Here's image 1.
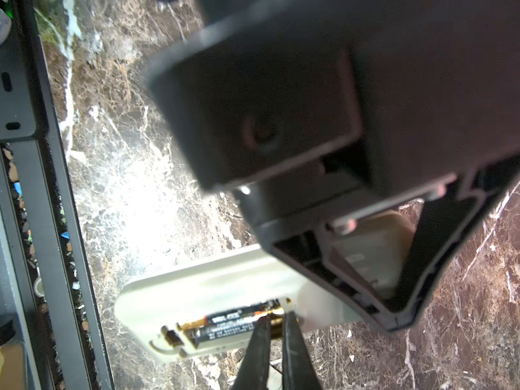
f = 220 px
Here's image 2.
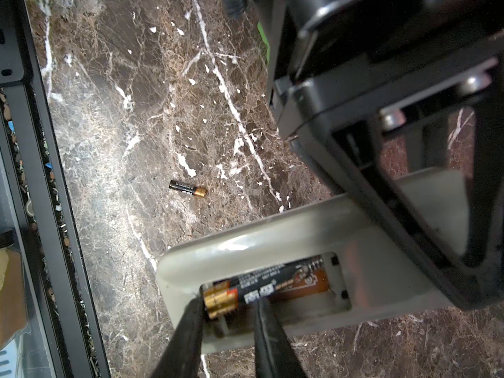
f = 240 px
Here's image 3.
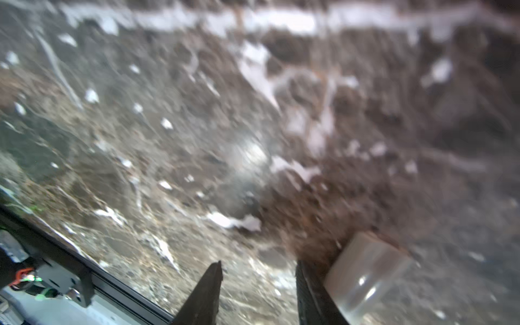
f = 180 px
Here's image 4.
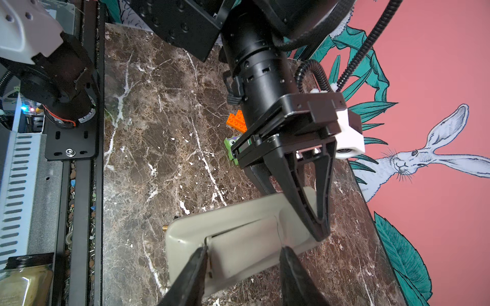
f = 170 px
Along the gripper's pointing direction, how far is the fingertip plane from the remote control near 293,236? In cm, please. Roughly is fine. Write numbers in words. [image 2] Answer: one centimetre
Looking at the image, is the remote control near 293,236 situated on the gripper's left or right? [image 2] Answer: right
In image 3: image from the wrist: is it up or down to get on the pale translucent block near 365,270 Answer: up
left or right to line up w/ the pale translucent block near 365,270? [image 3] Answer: right
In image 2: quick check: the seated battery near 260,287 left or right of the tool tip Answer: right
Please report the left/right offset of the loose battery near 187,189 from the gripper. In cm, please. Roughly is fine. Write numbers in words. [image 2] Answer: left: four centimetres
